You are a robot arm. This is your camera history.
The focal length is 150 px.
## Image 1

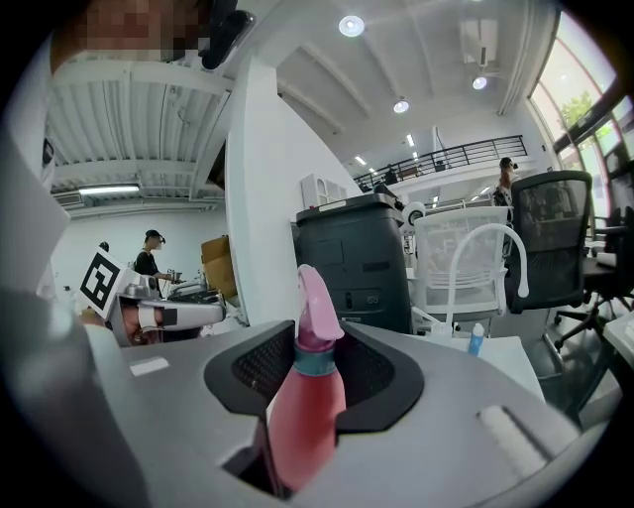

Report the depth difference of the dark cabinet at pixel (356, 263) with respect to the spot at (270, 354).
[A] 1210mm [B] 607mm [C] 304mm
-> B
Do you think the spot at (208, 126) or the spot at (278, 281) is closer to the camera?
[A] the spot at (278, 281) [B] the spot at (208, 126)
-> A
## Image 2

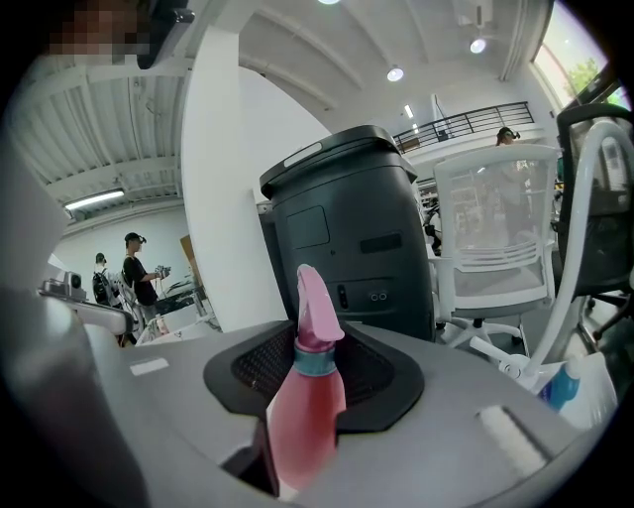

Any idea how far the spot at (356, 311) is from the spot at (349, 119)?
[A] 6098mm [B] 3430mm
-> A
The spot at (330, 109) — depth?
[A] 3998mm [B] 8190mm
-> A
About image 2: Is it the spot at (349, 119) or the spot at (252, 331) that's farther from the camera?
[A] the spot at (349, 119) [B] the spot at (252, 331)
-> A
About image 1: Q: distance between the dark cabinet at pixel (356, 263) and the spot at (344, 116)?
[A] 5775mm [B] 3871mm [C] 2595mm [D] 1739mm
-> A
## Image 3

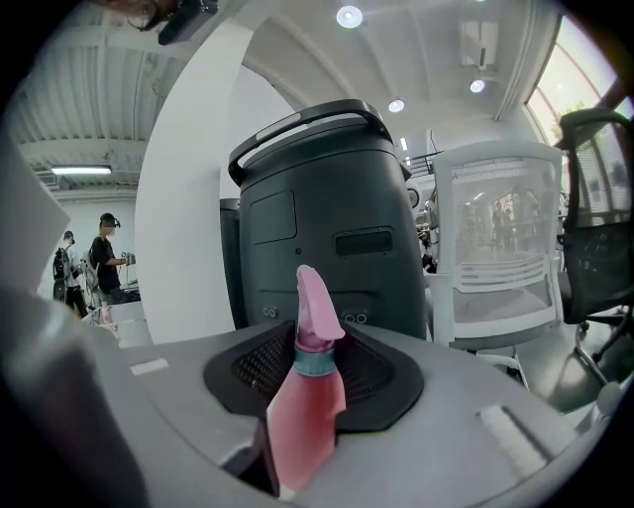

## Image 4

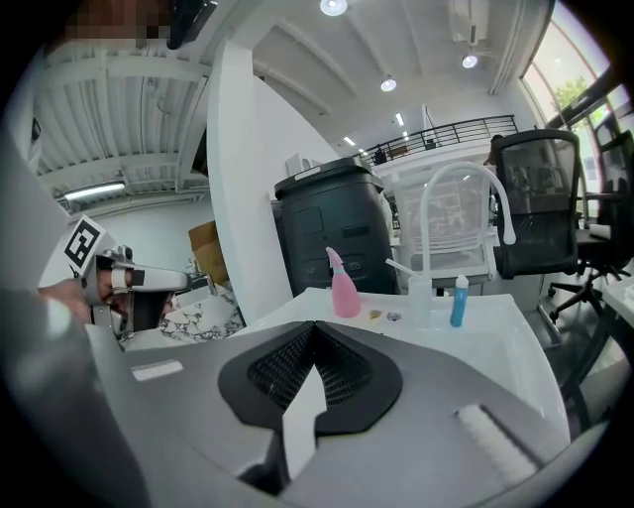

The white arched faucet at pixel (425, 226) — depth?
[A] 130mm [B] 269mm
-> B
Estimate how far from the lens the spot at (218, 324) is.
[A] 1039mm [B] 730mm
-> B
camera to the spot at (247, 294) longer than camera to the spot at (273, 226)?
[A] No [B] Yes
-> A
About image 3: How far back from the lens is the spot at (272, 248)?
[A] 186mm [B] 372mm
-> B
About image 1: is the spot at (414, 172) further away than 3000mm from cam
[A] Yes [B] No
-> A
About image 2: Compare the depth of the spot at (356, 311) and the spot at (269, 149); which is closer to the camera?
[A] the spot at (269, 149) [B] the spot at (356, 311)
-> B
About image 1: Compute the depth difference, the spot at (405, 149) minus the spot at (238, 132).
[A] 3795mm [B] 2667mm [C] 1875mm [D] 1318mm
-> A
